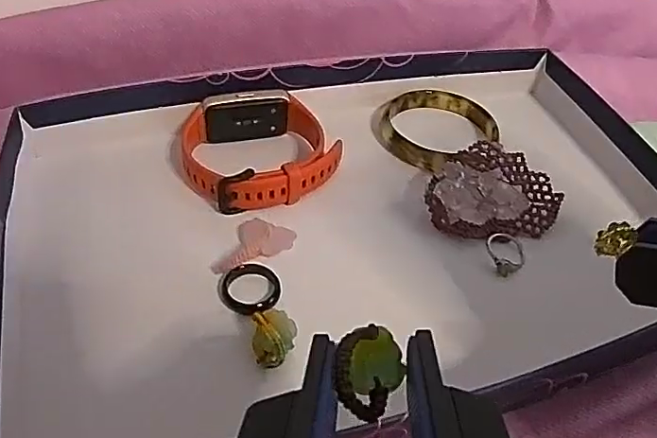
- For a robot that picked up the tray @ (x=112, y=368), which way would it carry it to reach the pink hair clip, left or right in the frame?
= right
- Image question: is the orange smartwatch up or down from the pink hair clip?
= up
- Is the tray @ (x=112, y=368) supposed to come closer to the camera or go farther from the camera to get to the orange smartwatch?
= farther
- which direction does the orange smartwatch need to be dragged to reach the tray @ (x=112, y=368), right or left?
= left
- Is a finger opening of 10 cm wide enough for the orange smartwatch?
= Yes.
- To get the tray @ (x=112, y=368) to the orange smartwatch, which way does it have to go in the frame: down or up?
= up
